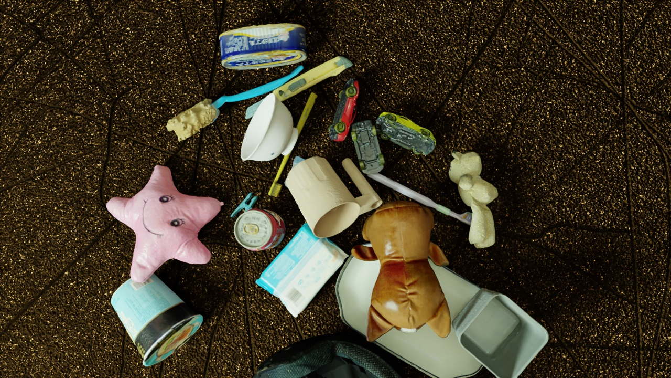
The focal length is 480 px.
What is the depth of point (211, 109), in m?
0.796
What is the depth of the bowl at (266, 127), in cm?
79.3
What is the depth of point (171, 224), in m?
0.767
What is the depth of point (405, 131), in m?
0.777
